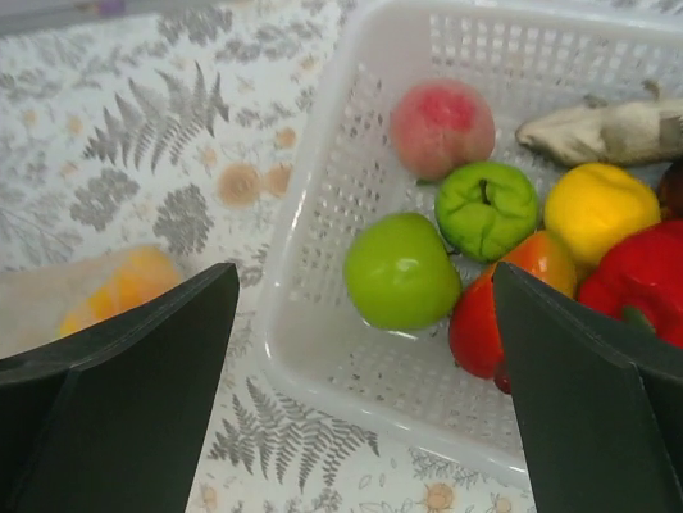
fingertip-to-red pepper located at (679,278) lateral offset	15.7 centimetres right
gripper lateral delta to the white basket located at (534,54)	10.8 centimetres right
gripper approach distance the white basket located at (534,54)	20.5 centimetres
